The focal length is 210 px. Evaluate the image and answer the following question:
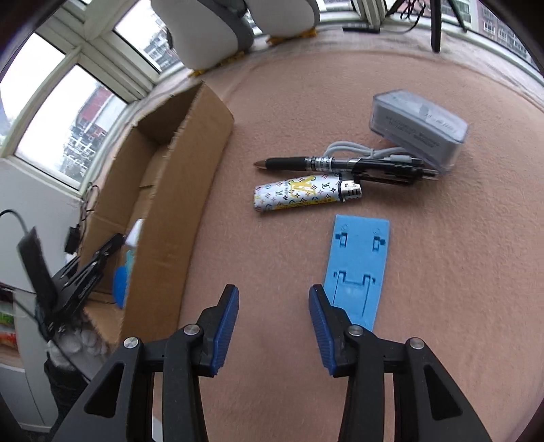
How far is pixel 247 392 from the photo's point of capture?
0.127 meters

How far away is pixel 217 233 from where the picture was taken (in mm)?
181

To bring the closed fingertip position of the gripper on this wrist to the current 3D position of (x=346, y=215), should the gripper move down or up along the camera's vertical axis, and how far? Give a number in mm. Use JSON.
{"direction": "up", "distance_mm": 51}

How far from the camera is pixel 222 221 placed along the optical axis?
18.2 centimetres

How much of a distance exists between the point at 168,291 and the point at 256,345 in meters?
0.083

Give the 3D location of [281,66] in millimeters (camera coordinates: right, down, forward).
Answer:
(13, -251, 235)

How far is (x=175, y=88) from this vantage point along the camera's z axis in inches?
15.19

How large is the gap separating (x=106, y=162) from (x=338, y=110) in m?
0.622

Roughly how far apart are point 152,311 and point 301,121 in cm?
21.5

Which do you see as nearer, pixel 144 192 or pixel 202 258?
pixel 202 258

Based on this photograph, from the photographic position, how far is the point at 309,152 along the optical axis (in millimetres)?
168

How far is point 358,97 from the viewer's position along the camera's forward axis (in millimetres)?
166

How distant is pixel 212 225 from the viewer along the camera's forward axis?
0.609 ft

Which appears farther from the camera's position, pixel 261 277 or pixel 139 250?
pixel 261 277

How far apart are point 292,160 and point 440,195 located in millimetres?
117

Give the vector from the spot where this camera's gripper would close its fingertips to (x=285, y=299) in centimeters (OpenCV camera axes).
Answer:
(0.7, 0.7, 1.1)

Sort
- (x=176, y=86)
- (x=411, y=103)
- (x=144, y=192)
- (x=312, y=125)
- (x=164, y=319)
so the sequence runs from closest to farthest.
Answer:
1. (x=411, y=103)
2. (x=164, y=319)
3. (x=312, y=125)
4. (x=144, y=192)
5. (x=176, y=86)

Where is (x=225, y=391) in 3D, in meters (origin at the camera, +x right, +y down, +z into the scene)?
(-0.038, 0.126, 0.134)

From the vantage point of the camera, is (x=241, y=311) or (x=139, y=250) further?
(x=241, y=311)

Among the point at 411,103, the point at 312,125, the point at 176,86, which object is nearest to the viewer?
the point at 411,103

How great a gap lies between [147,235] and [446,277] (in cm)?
20.5

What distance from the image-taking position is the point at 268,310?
0.469 feet

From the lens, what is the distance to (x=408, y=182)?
111 millimetres

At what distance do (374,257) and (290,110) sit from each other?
171 mm

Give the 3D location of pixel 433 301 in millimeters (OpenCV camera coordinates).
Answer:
(102, 42, 100)

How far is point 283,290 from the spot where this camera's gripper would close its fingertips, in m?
0.015

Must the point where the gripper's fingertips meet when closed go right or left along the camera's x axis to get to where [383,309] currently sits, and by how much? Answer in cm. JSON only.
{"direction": "right", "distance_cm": 6.8}
